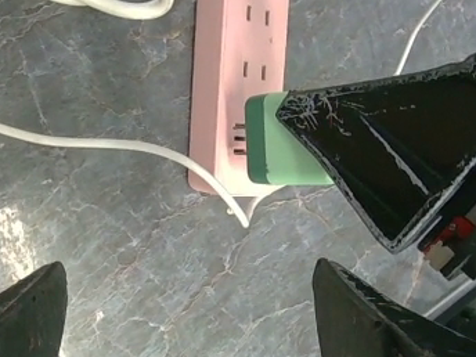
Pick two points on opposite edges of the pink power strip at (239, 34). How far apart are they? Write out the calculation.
Real size: about 4.9 cm
Edges: (195, 33), (286, 37)
Size in pixels = sqrt((286 - 195)^2 + (37 - 33)^2) = 91 px
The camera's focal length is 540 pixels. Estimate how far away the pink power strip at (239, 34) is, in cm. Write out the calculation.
Depth = focal length * real size / size in pixels = 540 * 4.9 / 91 = 29.1 cm
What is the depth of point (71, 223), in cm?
25.9
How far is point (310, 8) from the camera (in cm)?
33.6
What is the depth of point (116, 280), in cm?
27.7
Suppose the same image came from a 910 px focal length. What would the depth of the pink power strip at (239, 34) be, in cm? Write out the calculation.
Depth = focal length * real size / size in pixels = 910 * 4.9 / 91 = 49.0 cm
